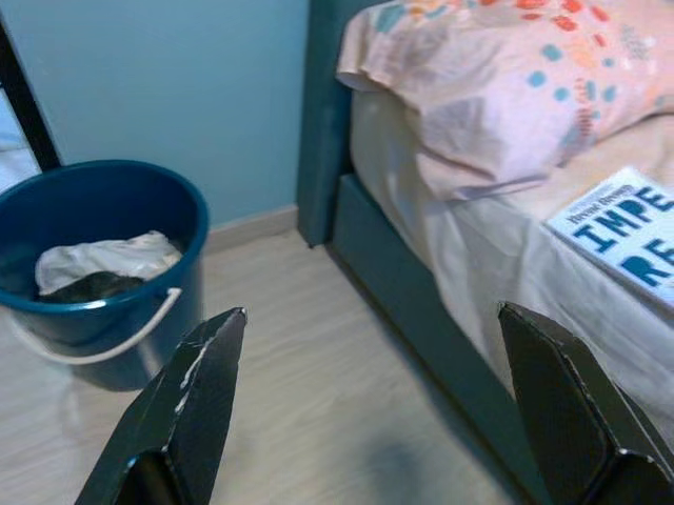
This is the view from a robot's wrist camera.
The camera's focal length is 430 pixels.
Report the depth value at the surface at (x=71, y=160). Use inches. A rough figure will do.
Roughly 27 in from the viewpoint.

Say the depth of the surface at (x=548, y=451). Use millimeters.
83 mm or so.

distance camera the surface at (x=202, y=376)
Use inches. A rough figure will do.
It's 3 in away.

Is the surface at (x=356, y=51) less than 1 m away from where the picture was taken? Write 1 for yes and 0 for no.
1

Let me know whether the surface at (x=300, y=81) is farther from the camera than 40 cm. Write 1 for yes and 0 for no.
1

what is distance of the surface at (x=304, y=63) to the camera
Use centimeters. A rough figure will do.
The camera is 76 cm from the surface at (x=304, y=63).

